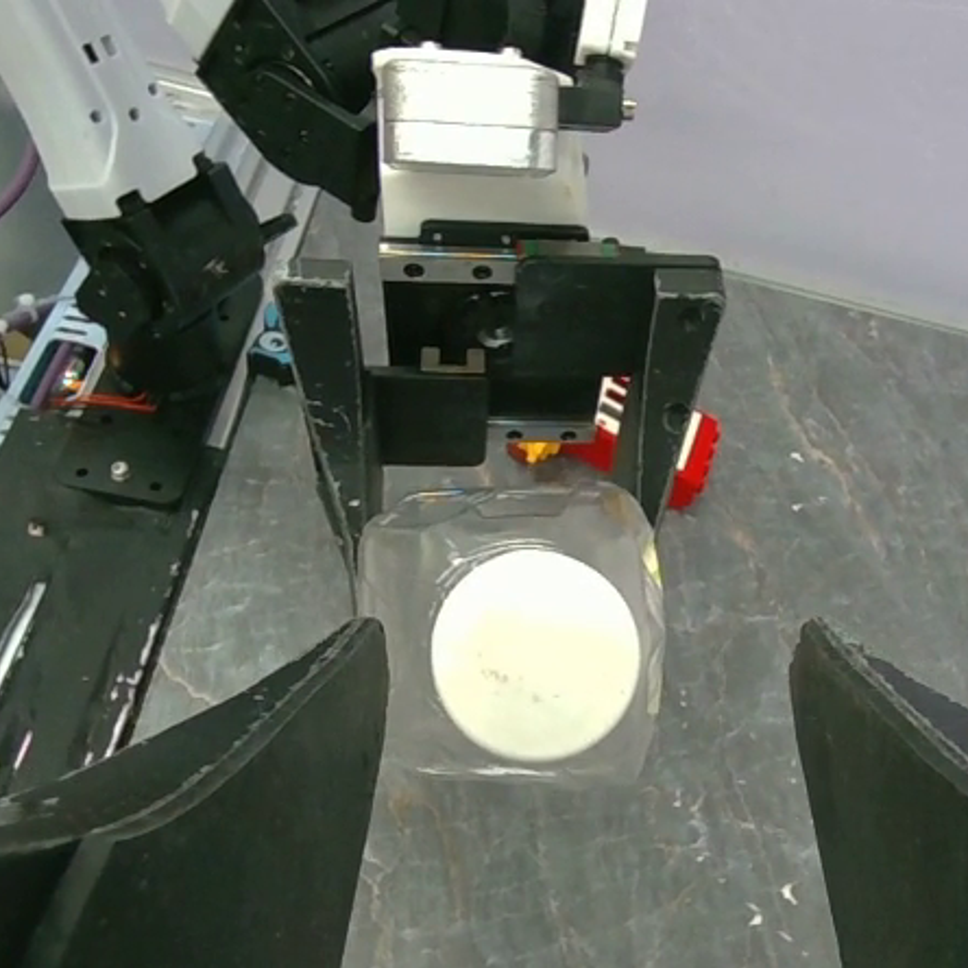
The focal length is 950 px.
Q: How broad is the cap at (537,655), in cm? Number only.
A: 4.0
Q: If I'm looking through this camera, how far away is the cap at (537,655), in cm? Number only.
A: 17.6
